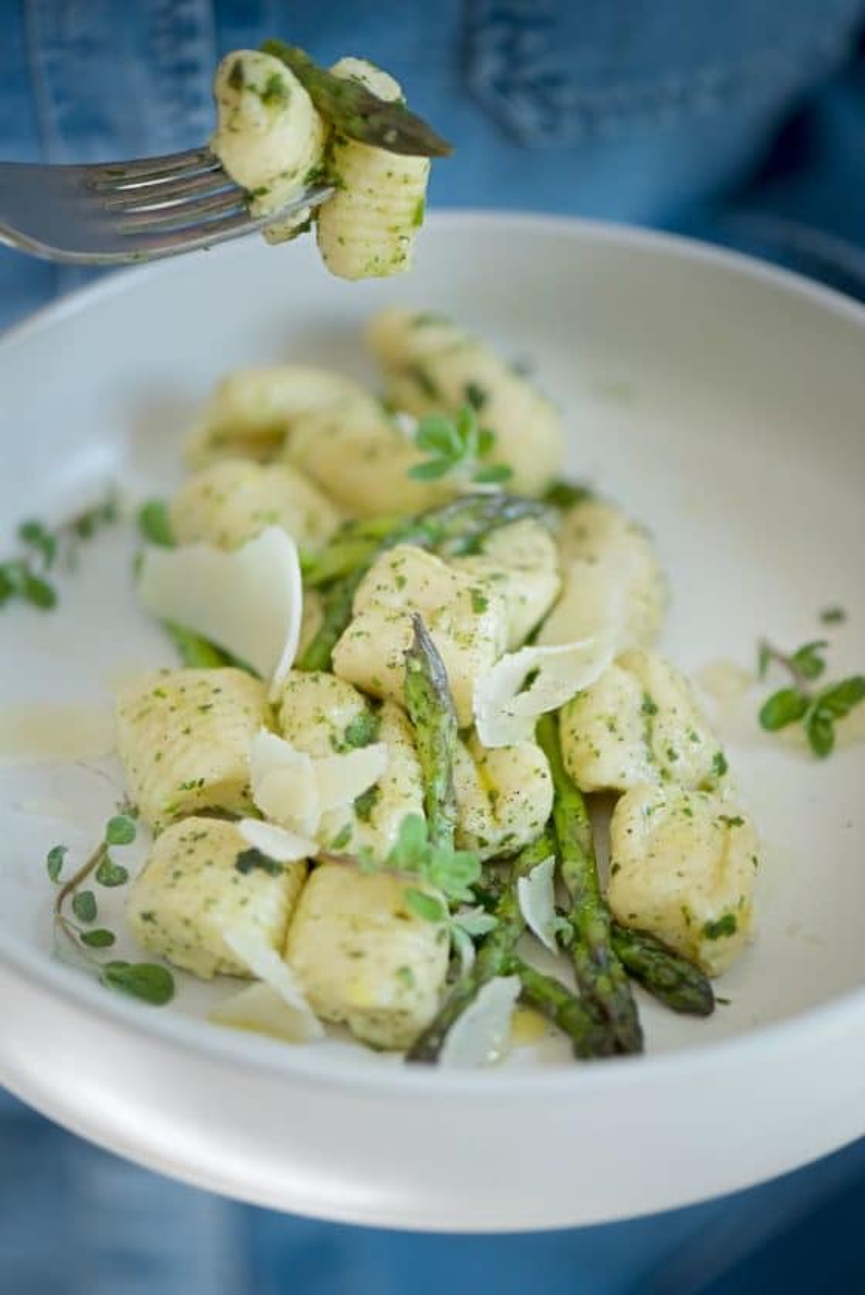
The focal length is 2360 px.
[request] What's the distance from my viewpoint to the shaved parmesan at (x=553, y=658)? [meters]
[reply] It's about 0.466 meters away.
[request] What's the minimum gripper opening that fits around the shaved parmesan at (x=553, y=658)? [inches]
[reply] That'd be about 0.5 inches.
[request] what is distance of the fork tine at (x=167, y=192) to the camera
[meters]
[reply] About 0.438 meters from the camera.
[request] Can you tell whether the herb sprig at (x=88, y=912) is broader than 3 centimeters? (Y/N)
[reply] N
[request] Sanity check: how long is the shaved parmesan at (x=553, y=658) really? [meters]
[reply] Approximately 0.042 meters.
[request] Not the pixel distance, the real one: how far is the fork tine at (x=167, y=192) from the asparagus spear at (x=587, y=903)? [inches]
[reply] Straight line: 6.0 inches.
